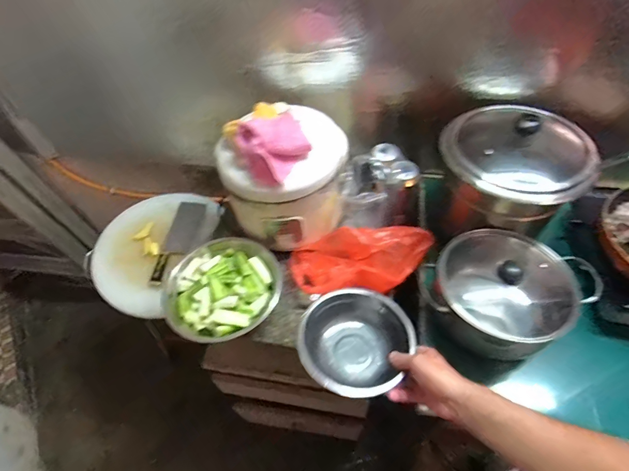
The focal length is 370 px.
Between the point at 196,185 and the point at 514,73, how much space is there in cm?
94.1

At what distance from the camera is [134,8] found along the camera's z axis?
855 millimetres

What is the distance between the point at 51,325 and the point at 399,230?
181.8cm

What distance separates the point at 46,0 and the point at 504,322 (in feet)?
4.06

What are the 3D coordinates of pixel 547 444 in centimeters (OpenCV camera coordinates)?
(25.4, 22.9, 40.2)

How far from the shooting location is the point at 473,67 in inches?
32.76

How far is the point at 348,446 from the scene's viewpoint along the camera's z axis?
131.2 cm

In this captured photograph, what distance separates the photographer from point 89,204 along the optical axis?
1514mm

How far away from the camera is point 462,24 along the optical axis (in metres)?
0.76

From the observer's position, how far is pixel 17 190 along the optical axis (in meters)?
1.23

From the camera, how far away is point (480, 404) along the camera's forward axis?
1.459 ft

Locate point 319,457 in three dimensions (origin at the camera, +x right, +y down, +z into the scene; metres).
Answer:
(0.018, 0.794, 1.311)

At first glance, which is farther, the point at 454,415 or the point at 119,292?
the point at 119,292

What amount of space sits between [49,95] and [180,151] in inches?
15.10

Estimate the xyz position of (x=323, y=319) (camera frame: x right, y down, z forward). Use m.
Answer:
(0.015, 0.143, 0.625)

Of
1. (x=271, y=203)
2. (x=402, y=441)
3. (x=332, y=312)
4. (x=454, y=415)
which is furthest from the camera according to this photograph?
(x=402, y=441)

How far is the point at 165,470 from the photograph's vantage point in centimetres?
129.6

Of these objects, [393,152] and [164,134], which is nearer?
[393,152]

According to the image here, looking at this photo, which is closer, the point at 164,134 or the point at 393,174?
the point at 393,174

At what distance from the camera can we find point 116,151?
1.18 meters

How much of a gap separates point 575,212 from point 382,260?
1.805 ft

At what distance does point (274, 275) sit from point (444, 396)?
1.358ft

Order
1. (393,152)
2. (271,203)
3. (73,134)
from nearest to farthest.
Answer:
1. (271,203)
2. (393,152)
3. (73,134)
